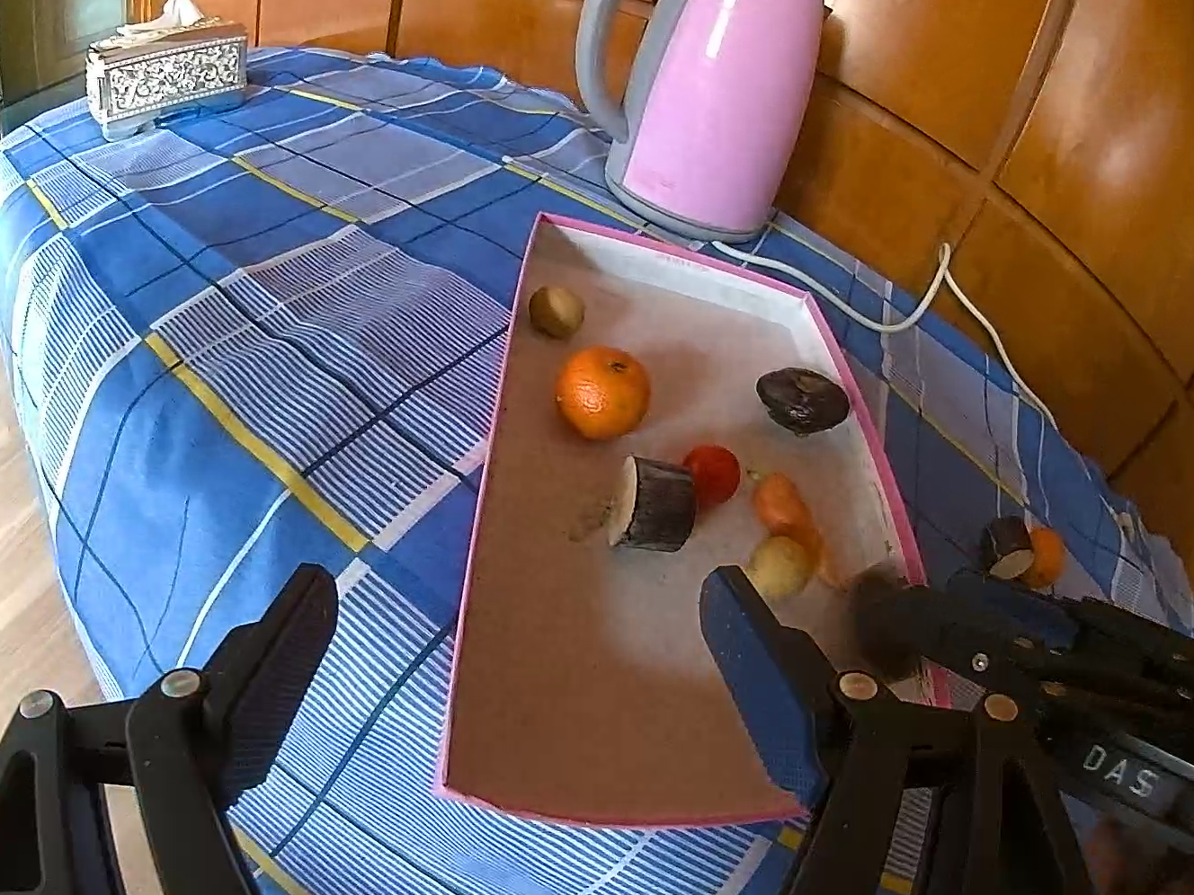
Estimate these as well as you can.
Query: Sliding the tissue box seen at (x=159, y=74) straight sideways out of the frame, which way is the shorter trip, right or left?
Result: left
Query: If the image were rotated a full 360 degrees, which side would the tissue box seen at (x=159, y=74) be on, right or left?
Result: left
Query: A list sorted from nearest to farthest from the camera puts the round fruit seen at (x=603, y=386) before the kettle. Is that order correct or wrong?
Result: correct
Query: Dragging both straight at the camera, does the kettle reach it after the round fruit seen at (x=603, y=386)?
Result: yes
